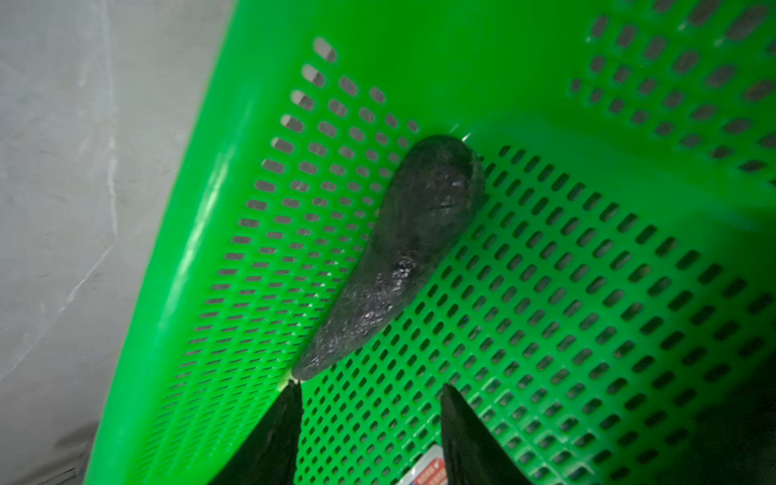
- Which side of the fingers is the dark eggplant located at 403,259 on, and how far over?
- It comes to 1.1 cm right.
- What is the separation between the fingertips and the green basket located at 201,235?
- 7.9 cm in a straight line.
- What's the distance to the dark eggplant located at 403,259 from the camera position?
- The dark eggplant located at 403,259 sits about 11.6 cm away.
- How far do you have to raise or lower the gripper, in its own frame, to point straight at the dark eggplant located at 403,259?
- Moving 3.0 cm up aligns it.
